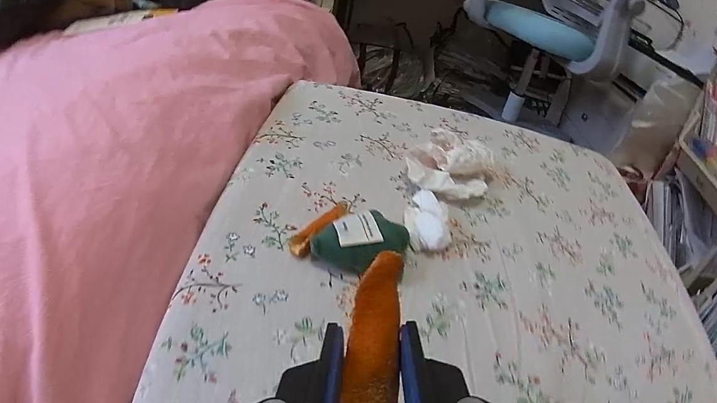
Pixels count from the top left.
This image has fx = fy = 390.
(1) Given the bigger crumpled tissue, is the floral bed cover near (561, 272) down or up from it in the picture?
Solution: down
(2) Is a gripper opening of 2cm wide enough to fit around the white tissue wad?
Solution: no
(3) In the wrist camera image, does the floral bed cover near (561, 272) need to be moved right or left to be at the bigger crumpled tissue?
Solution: left
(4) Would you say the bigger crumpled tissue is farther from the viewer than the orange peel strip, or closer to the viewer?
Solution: farther
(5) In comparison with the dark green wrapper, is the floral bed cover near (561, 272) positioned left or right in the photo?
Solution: right
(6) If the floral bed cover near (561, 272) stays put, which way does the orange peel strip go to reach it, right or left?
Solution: right
